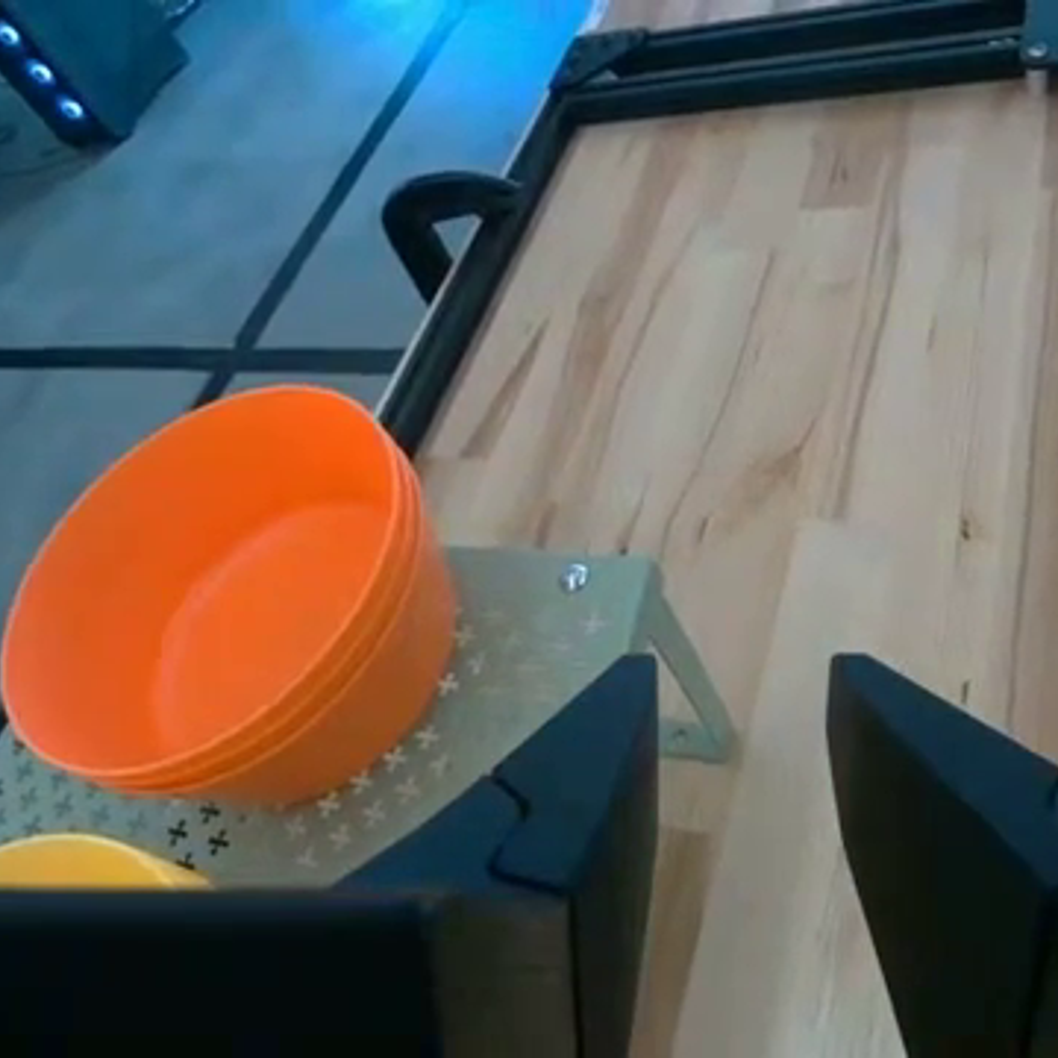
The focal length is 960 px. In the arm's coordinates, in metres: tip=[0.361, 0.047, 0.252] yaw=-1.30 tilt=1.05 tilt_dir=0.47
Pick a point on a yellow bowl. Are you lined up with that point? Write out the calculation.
Yellow bowl: at (57, 862)
Going straight down, the gripper lands: below the picture
Offset right in the picture ≈ -0.168 m
Offset up in the picture ≈ 0.019 m
Picture right, in the arm's axes = (cos(yaw), sin(yaw)) = (cos(-1.30), sin(-1.30)) = (0.267, -0.964)
Picture up, in the arm's axes = (-sin(yaw), cos(yaw)) = (0.964, 0.267)
Move = offset right × picture right + offset up × picture up = -0.168 × (0.267, -0.964) + 0.019 × (0.964, 0.267) = (-0.027, 0.167) m
New position = tip + move = (0.361, 0.047) + (-0.027, 0.167) = (0.334, 0.214) m
Distance to move = √((-0.027)² + 0.167²) = 0.169 m
Lined up (within 0.02 m)? 0.169 ≥ 0.02, so no
